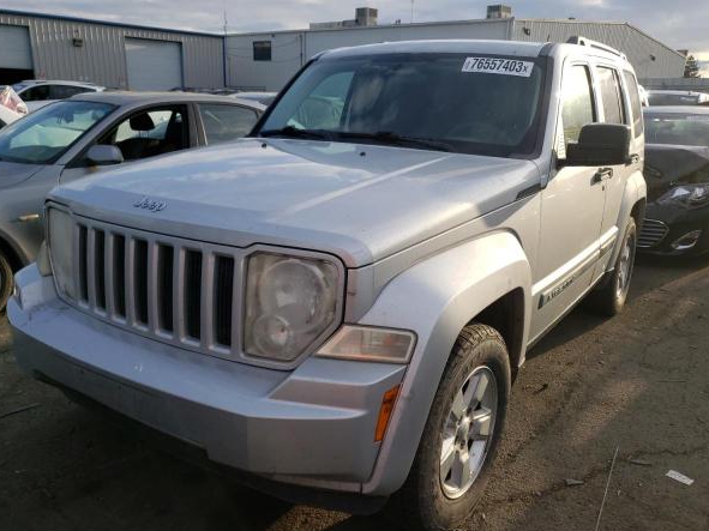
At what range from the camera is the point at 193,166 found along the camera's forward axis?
2.77 metres

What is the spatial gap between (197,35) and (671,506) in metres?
38.1

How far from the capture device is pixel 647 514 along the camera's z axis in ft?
8.75

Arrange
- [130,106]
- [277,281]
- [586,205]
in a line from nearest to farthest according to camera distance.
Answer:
[277,281] < [586,205] < [130,106]

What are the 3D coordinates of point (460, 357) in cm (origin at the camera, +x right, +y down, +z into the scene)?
(37, 32, 222)

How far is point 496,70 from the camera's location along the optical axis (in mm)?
3349

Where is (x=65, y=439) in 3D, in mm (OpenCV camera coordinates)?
(-1406, 846, 3097)

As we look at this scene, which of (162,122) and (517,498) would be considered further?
(162,122)

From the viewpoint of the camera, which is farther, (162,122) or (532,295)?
(162,122)

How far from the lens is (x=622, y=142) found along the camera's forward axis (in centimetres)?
302

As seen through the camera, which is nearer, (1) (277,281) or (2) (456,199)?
(1) (277,281)

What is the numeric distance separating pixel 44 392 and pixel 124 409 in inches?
67.5

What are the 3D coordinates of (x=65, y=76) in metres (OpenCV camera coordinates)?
(-13.88, -9.10, 30.63)

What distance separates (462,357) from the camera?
2.23 meters

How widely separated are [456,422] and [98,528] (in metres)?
1.45

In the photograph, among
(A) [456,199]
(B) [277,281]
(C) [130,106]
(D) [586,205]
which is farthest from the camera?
(C) [130,106]

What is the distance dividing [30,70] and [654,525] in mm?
33297

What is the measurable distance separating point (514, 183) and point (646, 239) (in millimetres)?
4408

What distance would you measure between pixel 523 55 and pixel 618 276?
2.25 metres

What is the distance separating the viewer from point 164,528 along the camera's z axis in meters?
2.50

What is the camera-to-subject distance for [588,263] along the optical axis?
384cm

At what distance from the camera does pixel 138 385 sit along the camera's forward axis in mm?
2056

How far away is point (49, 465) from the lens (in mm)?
2888
